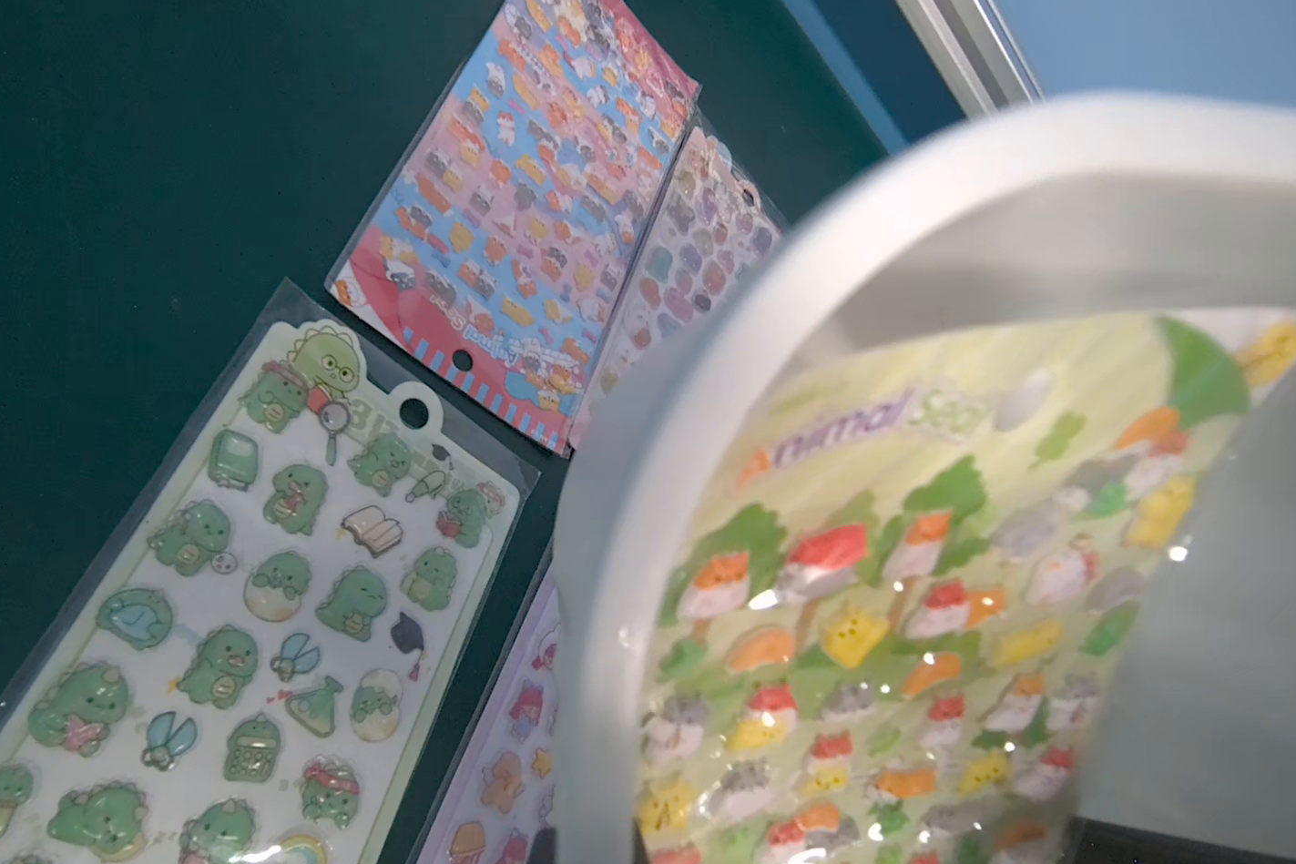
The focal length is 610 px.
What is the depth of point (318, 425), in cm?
18.2
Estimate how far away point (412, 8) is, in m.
0.224
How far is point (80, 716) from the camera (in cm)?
14.3
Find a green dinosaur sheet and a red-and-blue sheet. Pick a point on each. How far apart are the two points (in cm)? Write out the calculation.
Green dinosaur sheet: at (236, 654), depth ~ 16.2 cm
Red-and-blue sheet: at (520, 209), depth ~ 23.6 cm
Offset in the image plane ~ 15.6 cm
Depth offset = 23.6 - 16.2 = 7.4 cm
Distance = sqrt(offset in the image plane**2 + depth offset**2) = sqrt(15.6**2 + 7.4**2) = 17.3 cm
